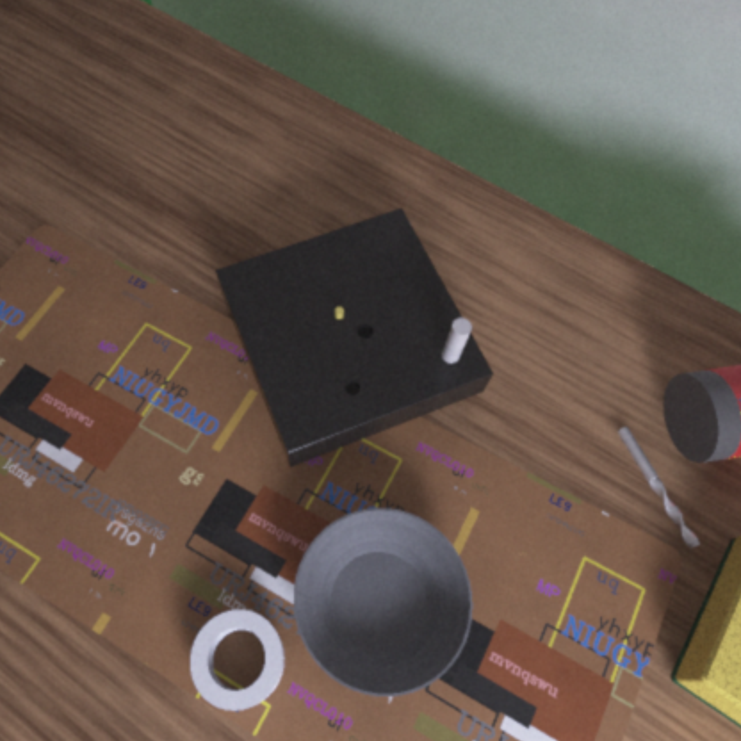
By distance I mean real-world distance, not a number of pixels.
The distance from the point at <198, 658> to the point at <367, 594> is 10 cm.
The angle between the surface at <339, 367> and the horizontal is 0°.
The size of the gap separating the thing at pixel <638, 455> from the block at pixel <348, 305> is 9 cm.
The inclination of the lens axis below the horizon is 66°.
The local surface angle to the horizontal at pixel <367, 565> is 1°.
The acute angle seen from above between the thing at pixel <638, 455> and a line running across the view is 66°.
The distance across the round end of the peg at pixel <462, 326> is 1 cm.
